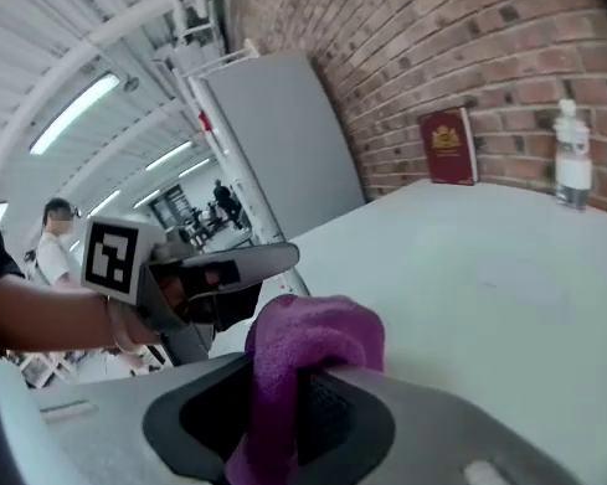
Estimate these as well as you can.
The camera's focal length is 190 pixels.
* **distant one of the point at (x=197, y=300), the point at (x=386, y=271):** The point at (x=386, y=271)
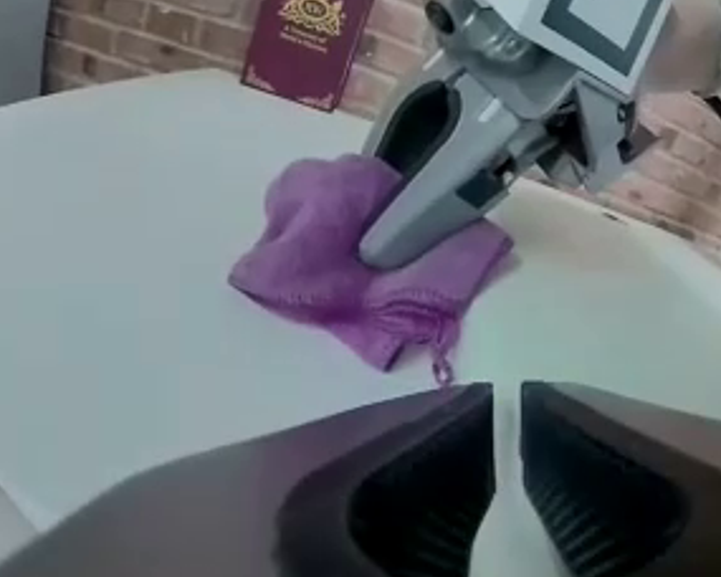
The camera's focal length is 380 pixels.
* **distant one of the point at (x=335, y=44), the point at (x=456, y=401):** The point at (x=335, y=44)
